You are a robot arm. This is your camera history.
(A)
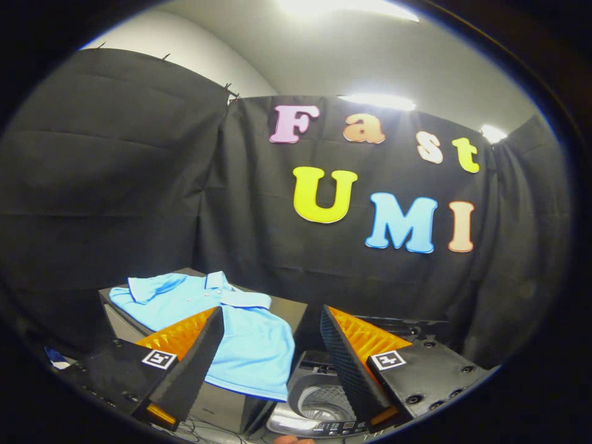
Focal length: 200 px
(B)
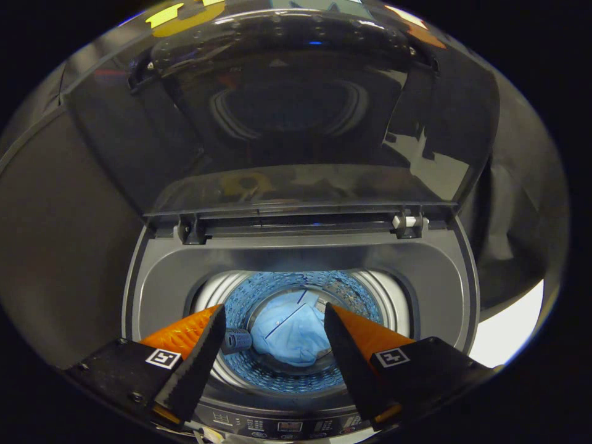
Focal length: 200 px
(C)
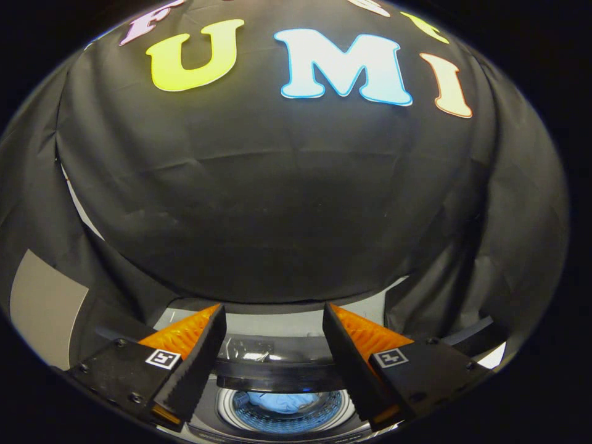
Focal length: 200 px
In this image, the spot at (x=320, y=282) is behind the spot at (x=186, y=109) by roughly 44.8 centimetres.
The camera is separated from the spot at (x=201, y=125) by 45.8 centimetres.
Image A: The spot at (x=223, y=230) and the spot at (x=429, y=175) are 111.8 centimetres apart.
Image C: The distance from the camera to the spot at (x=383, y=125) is 44.5 centimetres.
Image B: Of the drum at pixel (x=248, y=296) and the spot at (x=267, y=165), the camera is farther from the drum at pixel (x=248, y=296).
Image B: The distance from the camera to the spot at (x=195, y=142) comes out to 13.4 centimetres.
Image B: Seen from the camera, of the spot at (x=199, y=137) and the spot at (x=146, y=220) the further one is the spot at (x=146, y=220).
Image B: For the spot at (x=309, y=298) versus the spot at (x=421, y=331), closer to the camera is the spot at (x=421, y=331).
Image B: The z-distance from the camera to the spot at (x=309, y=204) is 18.3 centimetres.
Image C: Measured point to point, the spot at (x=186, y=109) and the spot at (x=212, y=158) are 19.4 centimetres apart.
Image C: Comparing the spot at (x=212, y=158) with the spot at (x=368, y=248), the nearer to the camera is the spot at (x=212, y=158).
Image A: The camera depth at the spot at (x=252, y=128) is 102.6 centimetres.
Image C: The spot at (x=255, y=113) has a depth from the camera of 44.4 centimetres.
